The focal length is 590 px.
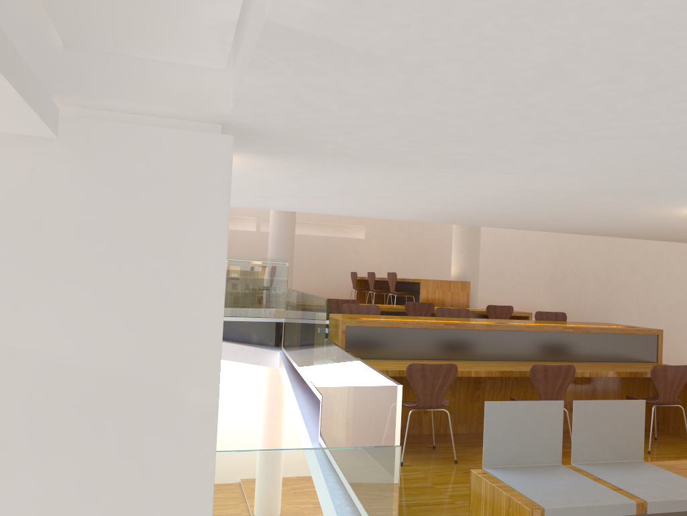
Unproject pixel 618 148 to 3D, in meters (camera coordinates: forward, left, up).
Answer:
(1.24, -0.57, 0.23)

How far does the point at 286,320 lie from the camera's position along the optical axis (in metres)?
7.51

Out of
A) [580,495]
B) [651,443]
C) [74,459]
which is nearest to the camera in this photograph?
[74,459]

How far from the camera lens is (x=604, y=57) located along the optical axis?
766 millimetres

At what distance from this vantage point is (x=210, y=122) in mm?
1202

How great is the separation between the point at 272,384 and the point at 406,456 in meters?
5.55

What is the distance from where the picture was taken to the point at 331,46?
78 centimetres

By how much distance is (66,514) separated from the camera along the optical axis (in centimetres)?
108

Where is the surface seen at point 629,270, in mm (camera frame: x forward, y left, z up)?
(8017, -3856, -167)

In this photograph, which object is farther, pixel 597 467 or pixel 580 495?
pixel 597 467

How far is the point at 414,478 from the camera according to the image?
380cm

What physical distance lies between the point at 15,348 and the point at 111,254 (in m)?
0.23

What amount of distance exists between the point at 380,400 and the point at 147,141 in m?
2.21

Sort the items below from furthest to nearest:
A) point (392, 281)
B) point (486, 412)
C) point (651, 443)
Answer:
point (392, 281) → point (651, 443) → point (486, 412)

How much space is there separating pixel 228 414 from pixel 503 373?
25.3 feet

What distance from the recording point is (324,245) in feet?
38.6

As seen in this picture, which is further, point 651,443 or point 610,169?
point 651,443

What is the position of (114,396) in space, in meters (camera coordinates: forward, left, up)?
(1.11, 0.43, -0.26)

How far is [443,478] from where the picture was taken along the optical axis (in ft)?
12.5

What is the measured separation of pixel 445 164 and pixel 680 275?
6.88 m

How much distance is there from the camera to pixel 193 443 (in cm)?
115

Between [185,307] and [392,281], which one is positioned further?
[392,281]

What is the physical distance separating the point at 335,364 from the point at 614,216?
2413 mm
